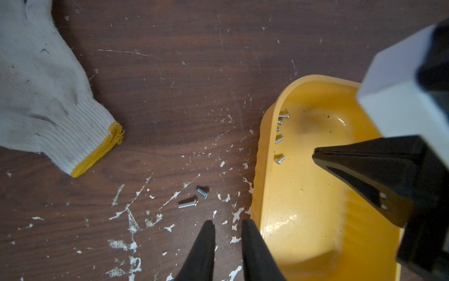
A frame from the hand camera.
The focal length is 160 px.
**Question:** how far ahead of the gripper tips is the screw at [192, 203] along its axis
A rough figure will do.
**Answer:** Around 8 centimetres

**Question:** Which direction along the image's vertical axis must the gripper shift to point at the white glove?
**Answer:** Up

**Question:** Relative to my gripper, is the screw at [192, 203] on the left or the right?
**Answer:** Left

